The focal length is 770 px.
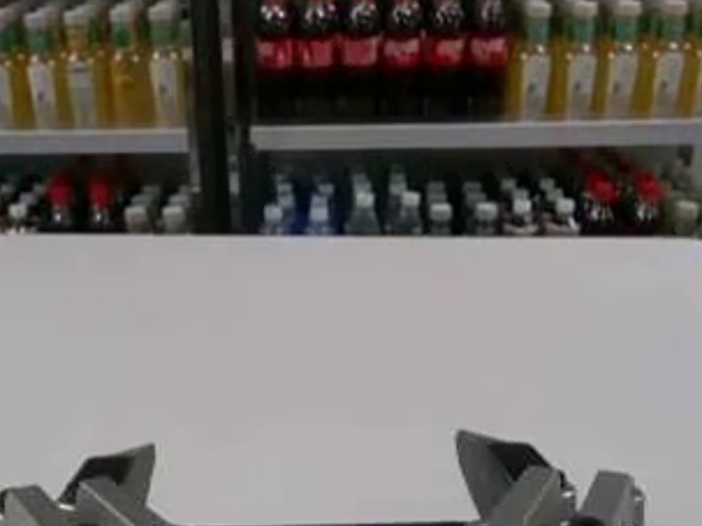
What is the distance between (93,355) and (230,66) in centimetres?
83.1

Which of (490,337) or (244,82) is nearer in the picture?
(490,337)

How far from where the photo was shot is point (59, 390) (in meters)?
0.428

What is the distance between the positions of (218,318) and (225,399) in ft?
0.323

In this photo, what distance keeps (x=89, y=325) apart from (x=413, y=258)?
25.2 centimetres

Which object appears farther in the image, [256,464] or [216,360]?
[216,360]

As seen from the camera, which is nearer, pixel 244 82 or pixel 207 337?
pixel 207 337

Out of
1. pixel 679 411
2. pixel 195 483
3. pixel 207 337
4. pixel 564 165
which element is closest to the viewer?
pixel 195 483

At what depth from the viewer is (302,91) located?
1337 millimetres

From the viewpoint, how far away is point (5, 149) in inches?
51.85

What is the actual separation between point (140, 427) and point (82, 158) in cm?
126.7

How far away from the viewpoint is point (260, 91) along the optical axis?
1322mm

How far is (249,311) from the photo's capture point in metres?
0.521

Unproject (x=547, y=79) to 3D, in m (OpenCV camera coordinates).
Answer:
(0.328, -0.307, 1.335)

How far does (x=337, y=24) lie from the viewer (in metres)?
1.308

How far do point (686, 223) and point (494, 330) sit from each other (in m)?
1.029

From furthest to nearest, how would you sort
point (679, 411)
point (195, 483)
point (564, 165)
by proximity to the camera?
point (564, 165) > point (679, 411) > point (195, 483)

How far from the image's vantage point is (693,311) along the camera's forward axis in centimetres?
53.0

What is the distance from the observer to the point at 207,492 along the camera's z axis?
1.158 ft

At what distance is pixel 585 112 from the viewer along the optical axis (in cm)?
135.3

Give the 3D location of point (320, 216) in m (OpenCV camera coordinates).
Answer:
(-0.058, -0.082, 1.391)

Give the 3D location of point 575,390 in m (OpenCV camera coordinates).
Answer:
(0.125, 0.072, 0.441)

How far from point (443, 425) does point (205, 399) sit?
132mm
